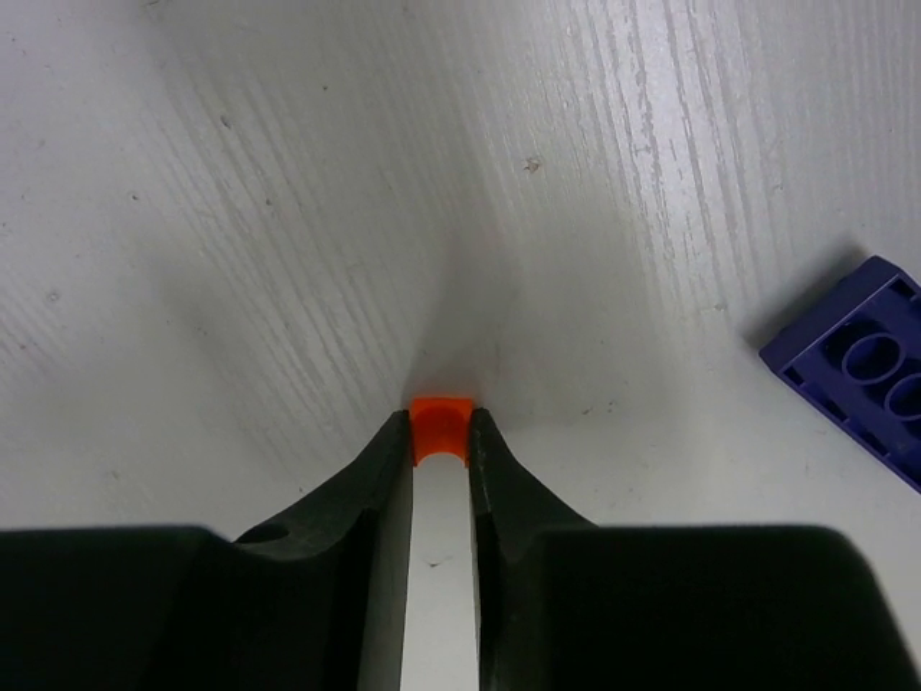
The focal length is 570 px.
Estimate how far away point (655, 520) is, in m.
0.169
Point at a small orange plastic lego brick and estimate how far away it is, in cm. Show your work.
Position in the image: (441, 415)
Edge pixels: (441, 398), (441, 454)
Size in pixels = 454 - 398 = 56 px
Physical size: about 1.5 cm
Distance = focal length * physical size / size in pixels = 570 * 1.5 / 56 = 15.3 cm
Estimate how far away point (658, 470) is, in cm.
15.9
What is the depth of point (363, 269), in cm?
13.4
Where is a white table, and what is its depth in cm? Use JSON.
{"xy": [259, 215], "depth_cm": 12.8}
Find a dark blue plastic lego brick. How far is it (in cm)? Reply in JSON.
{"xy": [861, 367], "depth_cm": 12.9}
